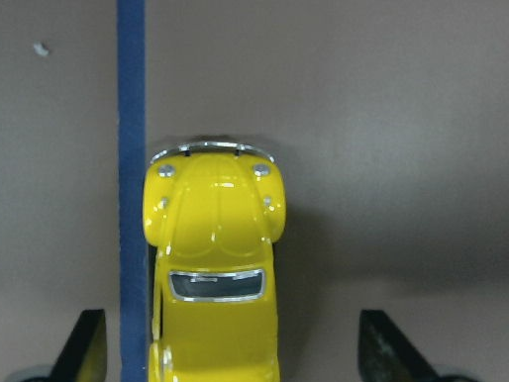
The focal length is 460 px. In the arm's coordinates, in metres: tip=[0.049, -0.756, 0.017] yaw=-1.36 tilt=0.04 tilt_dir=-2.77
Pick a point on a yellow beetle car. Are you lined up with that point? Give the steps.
Yellow beetle car: pixel (215, 212)
Spot straight below the gripper: (230, 324)
Error right in the picture ≈ -0.006 m
Error up in the picture ≈ 0.043 m
Picture right, in the arm's axes = (cos(yaw), sin(yaw)) = (cos(-1.36), sin(-1.36)) = (0.209, -0.978)
Picture up, in the arm's axes = (-sin(yaw), cos(yaw)) = (0.978, 0.209)
Move = error right × picture right + error up × picture up = -0.006 × (0.209, -0.978) + 0.043 × (0.978, 0.209) = (0.041, 0.015) m
Target = tip + move = (0.049, -0.756) + (0.041, 0.015) = (0.090, -0.741) m
Distance to move = √(0.041² + 0.015²) = 0.044 m
Lined up (within 0.02 m)? 0.044 ≥ 0.02, so no
